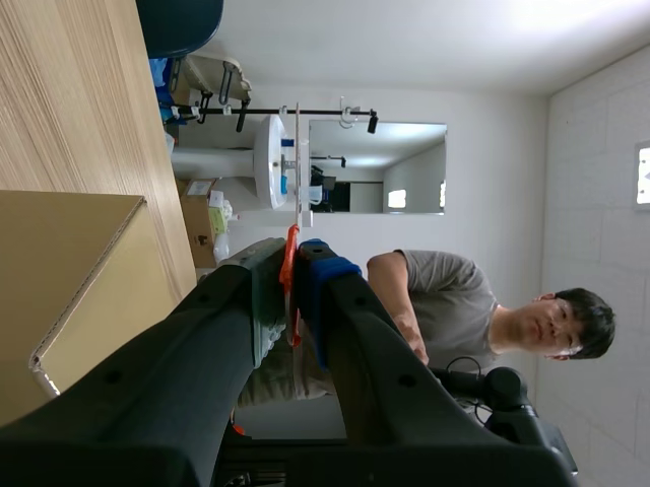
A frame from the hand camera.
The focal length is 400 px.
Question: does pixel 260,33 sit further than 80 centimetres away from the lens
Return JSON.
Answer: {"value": true}

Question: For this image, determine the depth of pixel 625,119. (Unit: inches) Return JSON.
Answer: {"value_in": 75.6}

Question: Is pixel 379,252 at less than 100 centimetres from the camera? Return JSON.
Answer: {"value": false}

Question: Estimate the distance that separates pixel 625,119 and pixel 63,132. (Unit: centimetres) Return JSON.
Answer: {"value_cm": 237.0}

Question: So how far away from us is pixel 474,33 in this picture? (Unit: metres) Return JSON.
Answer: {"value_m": 1.741}

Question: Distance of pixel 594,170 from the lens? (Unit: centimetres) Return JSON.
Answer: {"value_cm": 211.3}

